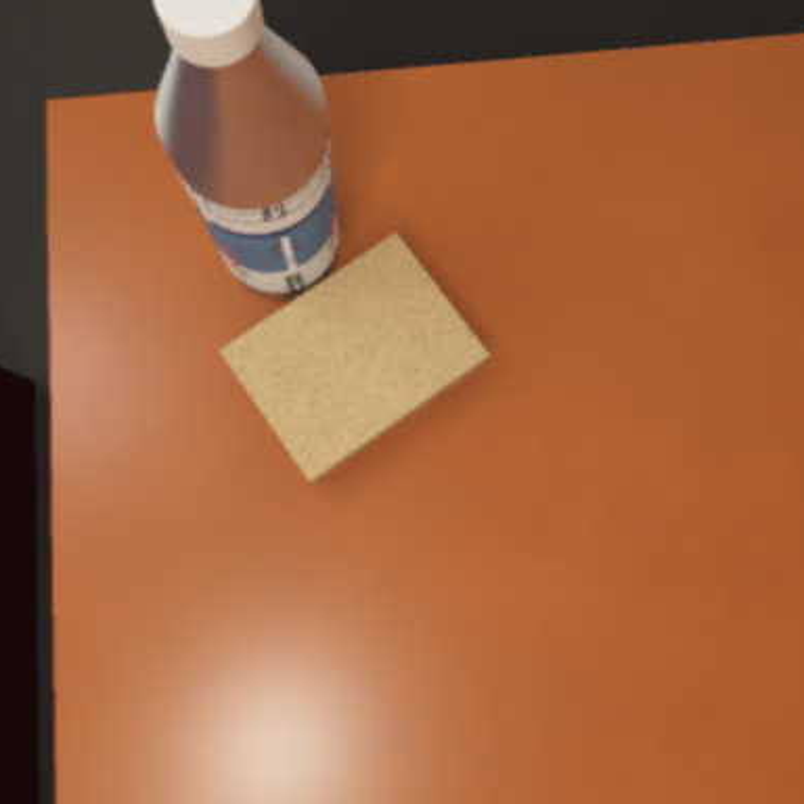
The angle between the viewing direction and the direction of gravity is 11°.
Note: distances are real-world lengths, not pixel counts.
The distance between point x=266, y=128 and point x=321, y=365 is 13.4 cm.
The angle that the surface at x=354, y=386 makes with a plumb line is 90°.
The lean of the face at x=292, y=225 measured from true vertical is 0°.
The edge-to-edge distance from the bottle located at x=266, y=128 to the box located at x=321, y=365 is 0.5 cm.
